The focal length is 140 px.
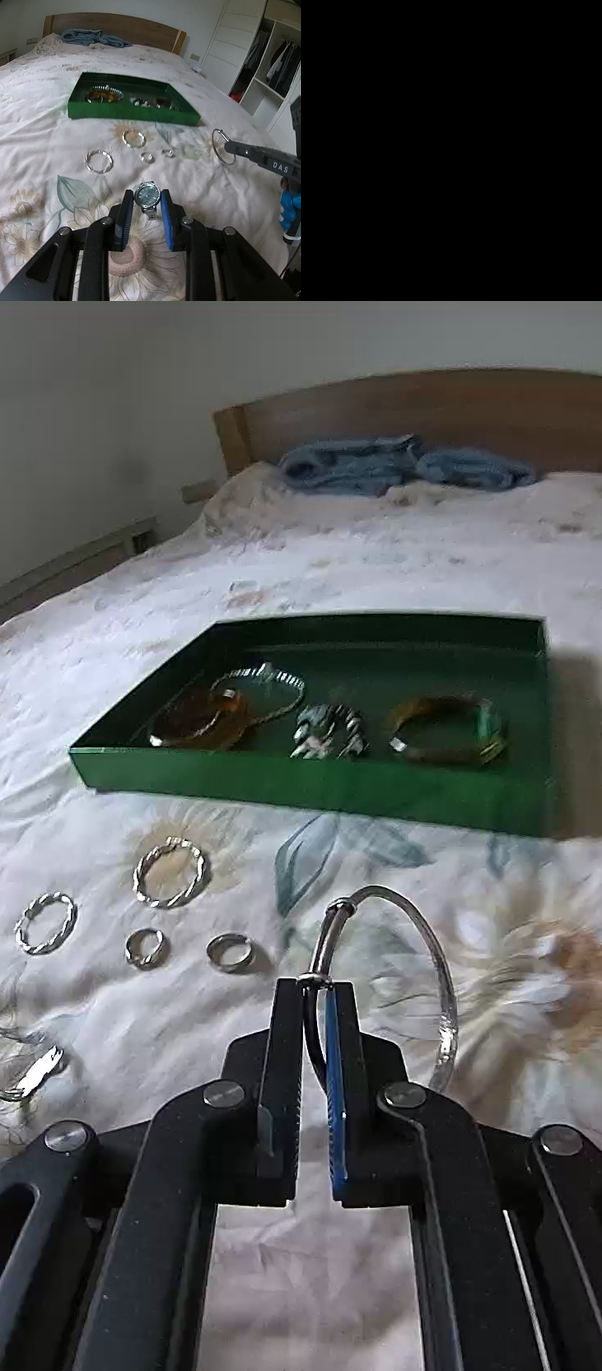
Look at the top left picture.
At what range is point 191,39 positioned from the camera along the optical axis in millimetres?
1582

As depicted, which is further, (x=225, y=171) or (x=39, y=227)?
(x=225, y=171)

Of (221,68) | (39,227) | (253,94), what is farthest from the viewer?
(221,68)

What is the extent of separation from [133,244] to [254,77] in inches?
75.88

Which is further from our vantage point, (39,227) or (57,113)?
(57,113)

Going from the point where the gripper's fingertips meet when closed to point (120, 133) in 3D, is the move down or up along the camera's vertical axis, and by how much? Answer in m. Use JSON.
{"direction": "up", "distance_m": 0.070}

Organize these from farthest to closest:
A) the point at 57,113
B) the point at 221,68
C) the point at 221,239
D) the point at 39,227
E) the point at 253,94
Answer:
the point at 221,68
the point at 253,94
the point at 57,113
the point at 39,227
the point at 221,239

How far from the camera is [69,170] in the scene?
167mm

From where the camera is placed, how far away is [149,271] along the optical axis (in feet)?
0.348

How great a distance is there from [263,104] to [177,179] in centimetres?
214.9

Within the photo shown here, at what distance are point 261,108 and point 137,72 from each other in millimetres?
1910

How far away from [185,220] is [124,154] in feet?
0.509

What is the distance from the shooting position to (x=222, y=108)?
0.561m

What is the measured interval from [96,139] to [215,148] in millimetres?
251

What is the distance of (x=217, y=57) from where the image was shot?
1.608 metres

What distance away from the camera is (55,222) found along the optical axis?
4.58 inches

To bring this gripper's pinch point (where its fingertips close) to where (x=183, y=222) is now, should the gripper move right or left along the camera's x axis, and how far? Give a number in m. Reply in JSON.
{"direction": "right", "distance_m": 0.022}

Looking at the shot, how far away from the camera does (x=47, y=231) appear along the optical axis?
10.6cm

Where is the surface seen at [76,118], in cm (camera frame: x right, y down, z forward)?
(-14.2, -6.3, 24.2)

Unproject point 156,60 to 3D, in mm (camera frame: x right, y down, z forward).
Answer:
(55, -858, 1153)

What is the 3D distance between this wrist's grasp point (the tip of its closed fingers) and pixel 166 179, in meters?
0.078

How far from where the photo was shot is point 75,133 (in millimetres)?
212

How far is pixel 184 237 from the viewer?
2.59 inches

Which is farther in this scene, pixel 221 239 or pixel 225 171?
pixel 225 171

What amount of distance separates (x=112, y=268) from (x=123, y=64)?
2.752 feet

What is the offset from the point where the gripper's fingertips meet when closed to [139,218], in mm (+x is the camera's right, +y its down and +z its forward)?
(-10, 39, 22)

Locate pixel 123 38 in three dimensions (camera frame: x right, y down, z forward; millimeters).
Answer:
(-320, -1382, 1322)
